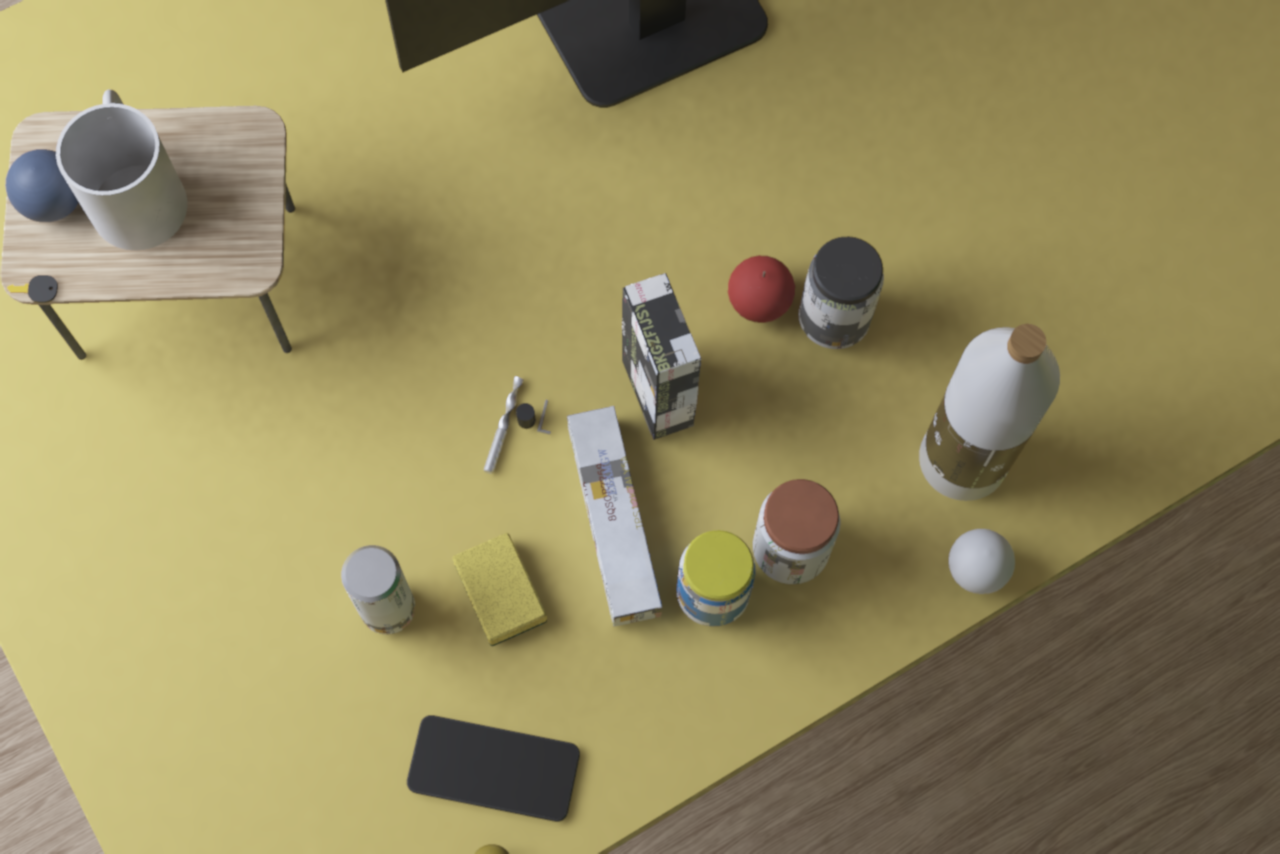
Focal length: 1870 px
1. Depth of the spot at (629, 848) from the viewer?
a. 0.64 metres
b. 1.28 metres
c. 0.32 metres
d. 2.55 metres
d.
2. Tell me the distance from the viewpoint to the spot at (175, 392).
a. 1.87 metres
b. 1.25 metres
c. 2.78 metres
a.
3. How much is the distance from the jar at (796, 531) to the mug at (115, 162)?
a. 0.27 metres
b. 0.71 metres
c. 1.16 metres
d. 0.44 metres
b.
4. So how far away from us is the box at (659, 356) in this picture?
a. 1.69 metres
b. 0.96 metres
a.
5. Who's closer to the camera, the spot at (1091, 264) or the can at (378, 589)?
a. the can at (378, 589)
b. the spot at (1091, 264)
a.
6. Range to the jar at (796, 531)?
a. 3.11 metres
b. 1.71 metres
b.
